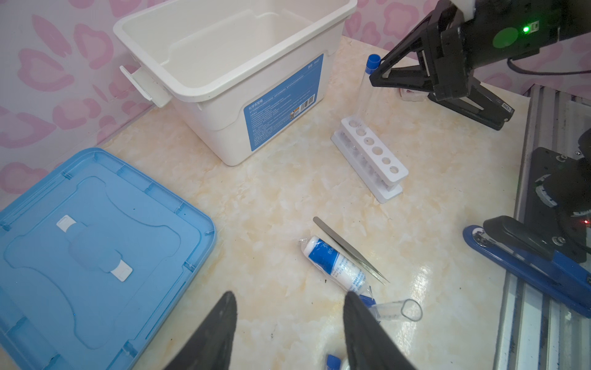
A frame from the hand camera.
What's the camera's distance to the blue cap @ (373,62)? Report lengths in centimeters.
26.8 cm.
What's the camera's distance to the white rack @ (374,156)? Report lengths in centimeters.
33.6 cm.
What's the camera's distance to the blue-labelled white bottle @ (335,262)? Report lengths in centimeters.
27.5 cm.
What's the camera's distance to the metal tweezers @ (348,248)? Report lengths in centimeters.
30.6 cm.
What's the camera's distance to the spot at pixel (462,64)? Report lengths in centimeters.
18.7 cm.
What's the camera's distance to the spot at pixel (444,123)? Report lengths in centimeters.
43.7 cm.
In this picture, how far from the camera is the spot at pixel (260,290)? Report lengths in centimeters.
29.0 cm.
